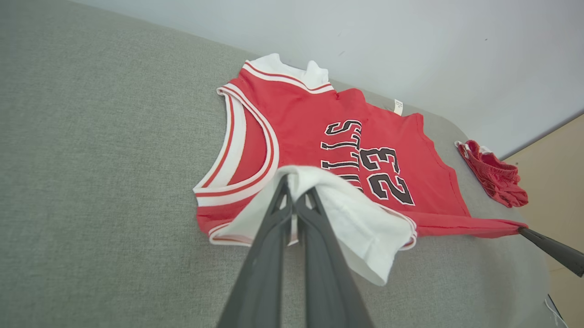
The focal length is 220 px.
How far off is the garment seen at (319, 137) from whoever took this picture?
11.5 inches
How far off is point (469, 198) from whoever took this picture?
15.5 inches
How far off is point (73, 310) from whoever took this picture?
5.0 inches
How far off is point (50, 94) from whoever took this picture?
7.3 inches
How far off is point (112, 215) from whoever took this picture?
6.2 inches
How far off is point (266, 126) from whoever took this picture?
10.2 inches
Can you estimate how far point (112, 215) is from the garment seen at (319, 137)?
8.8 inches
